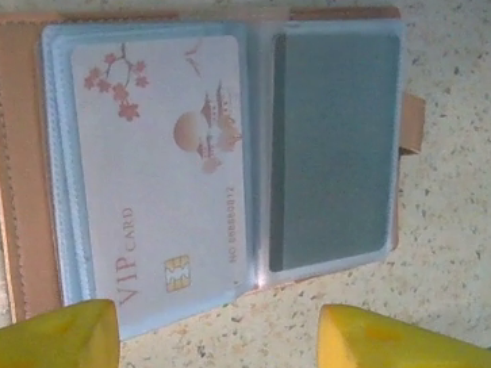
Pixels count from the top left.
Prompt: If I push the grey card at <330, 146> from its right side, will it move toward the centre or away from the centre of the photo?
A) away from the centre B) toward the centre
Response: B

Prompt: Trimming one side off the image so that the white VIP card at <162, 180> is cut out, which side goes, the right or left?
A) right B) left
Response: B

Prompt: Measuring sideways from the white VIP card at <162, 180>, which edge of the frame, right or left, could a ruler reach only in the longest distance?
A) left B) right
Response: B

